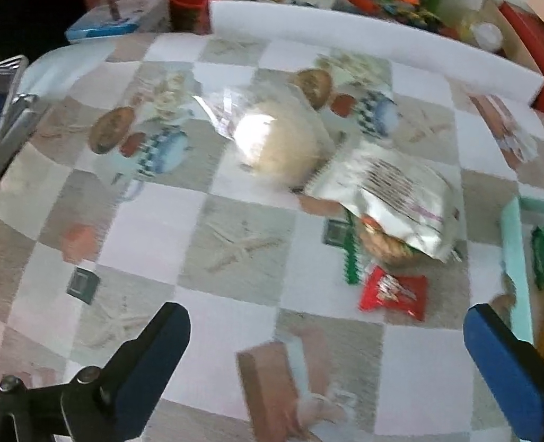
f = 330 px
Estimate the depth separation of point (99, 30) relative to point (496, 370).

28.2 cm

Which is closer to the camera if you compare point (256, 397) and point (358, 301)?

point (256, 397)

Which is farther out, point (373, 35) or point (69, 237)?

point (373, 35)

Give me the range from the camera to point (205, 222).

20.8 cm

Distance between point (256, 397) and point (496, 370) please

12.3 cm

